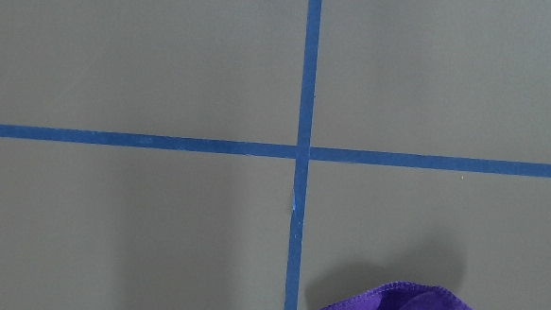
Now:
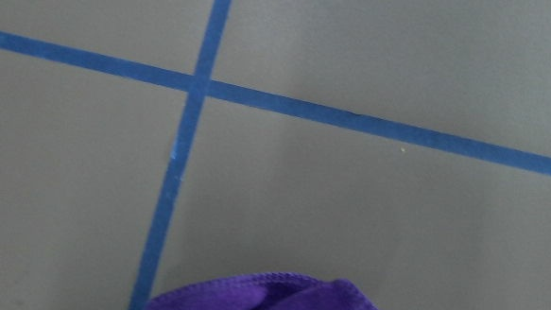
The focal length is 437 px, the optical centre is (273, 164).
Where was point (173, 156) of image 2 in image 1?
[294, 208]
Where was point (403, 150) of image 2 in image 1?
[462, 177]
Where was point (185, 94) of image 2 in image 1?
[294, 160]
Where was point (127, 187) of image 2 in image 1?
[264, 236]
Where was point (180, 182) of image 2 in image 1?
[302, 226]
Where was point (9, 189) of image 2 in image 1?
[180, 251]
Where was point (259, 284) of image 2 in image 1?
[378, 293]
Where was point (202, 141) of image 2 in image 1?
[313, 194]
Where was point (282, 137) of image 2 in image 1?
[371, 181]
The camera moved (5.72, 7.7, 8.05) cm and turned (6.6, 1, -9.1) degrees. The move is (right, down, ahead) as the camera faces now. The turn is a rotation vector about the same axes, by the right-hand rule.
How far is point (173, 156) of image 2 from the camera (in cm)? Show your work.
Same point in image 1: (294, 208)
Lens distortion: small
Corrected for the turn = (294, 208) rotated by (-6.6, -1, 9.1) degrees = (275, 262)
Parallax in y = 262 - 156 = 106 px
Pixels from centre = 262 - 164 = 98 px
Depth = (focal length × move down - pixels from centre × move ahead) / parallax = (437 × 7.7 - 98 × 8.05) / 106 = (3364.9 - 788.9) / 106 = 2576 / 106 = 24.3 cm
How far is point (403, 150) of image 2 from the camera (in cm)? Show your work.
Same point in image 1: (462, 177)
Lens distortion: small
Corrected for the turn = (462, 177) rotated by (-6.6, -1, 9.1) degrees = (447, 257)
Parallax in y = 257 - 150 = 107 px
Pixels from centre = 257 - 164 = 93 px
Depth = (focal length × move down - pixels from centre × move ahead) / parallax = (437 × 7.7 - 93 × 8.05) / 107 = (3364.9 - 748.65) / 107 = 2616.25 / 107 = 24.5 cm
